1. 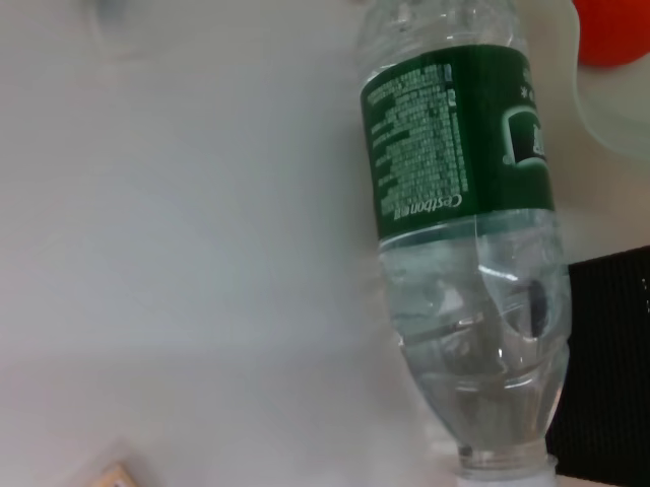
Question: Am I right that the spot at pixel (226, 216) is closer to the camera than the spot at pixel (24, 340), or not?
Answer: Nope

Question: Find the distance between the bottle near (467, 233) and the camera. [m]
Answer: Approximately 0.183 meters

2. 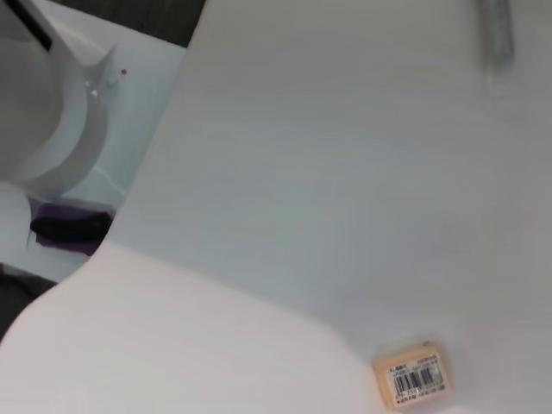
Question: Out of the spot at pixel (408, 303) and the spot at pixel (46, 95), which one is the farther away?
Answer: The spot at pixel (46, 95)

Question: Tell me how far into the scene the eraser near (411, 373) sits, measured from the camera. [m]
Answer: Approximately 0.238 meters

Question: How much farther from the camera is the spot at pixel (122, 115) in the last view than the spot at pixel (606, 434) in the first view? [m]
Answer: 0.558 meters

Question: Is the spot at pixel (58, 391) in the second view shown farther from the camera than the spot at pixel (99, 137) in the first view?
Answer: Yep

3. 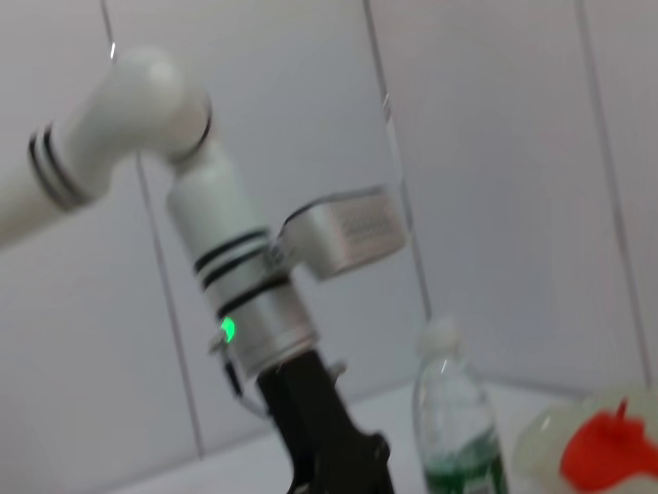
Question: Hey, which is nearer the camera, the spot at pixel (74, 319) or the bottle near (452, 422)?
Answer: The bottle near (452, 422)

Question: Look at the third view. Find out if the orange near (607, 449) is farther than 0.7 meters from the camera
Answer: Nope

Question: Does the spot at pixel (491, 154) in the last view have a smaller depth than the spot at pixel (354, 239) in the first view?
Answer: Nope

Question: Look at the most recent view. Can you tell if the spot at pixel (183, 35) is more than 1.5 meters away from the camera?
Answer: Nope

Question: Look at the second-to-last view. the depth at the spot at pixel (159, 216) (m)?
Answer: Approximately 0.255 meters

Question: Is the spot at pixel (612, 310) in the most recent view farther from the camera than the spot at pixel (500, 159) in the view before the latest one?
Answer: Yep

